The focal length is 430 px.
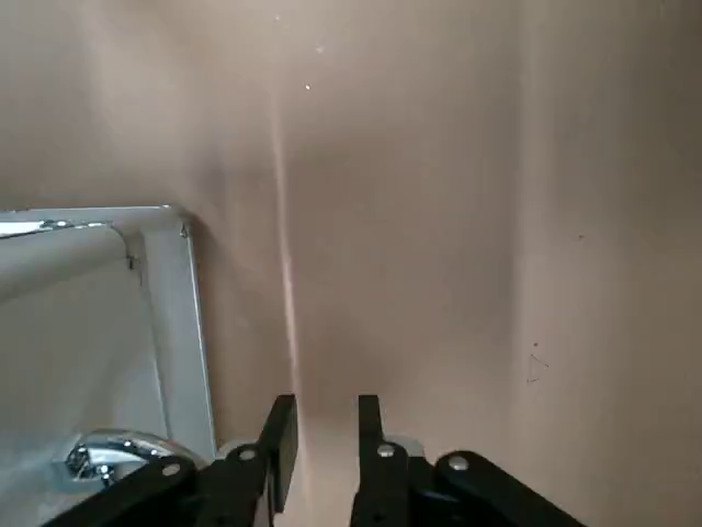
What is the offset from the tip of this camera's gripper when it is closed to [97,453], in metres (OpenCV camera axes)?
(-0.120, 0.040, 0.056)

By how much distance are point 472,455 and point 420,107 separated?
0.233 m

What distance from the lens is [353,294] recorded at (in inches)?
12.46

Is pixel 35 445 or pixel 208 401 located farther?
pixel 208 401

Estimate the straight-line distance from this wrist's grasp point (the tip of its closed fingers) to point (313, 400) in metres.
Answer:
0.195

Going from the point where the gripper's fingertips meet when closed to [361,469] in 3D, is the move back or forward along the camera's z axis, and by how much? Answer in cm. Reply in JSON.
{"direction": "back", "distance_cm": 5.3}

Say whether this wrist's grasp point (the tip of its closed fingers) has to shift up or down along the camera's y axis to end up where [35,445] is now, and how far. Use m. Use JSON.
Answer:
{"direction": "down", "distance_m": 0.026}

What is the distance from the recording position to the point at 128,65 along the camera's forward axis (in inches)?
12.16

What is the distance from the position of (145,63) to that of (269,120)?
0.102 metres

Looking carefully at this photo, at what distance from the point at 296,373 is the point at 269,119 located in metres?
0.195

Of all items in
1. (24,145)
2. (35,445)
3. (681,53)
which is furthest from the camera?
(24,145)

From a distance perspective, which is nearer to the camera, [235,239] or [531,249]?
[531,249]

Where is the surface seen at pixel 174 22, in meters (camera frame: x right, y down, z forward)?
(-0.125, -0.171, 0.296)

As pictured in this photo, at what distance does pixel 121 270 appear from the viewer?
243 millimetres

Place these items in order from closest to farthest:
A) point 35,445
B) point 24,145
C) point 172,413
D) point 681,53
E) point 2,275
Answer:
point 2,275 → point 35,445 → point 681,53 → point 172,413 → point 24,145

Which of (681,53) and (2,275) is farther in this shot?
(681,53)

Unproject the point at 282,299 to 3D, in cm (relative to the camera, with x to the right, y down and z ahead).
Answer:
(-5.4, 2.6, 32.7)

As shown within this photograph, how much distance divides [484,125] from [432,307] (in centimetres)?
12.9

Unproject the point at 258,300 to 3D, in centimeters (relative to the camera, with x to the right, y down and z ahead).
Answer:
(-7.3, 2.7, 33.1)

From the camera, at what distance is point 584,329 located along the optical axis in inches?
11.56

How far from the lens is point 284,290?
325 millimetres

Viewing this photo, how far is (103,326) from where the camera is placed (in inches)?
9.01

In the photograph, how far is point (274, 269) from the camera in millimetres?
323

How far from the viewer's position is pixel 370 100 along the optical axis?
11.22 inches

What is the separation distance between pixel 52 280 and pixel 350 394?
8.61 inches

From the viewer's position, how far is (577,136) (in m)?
0.268

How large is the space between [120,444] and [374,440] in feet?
0.549
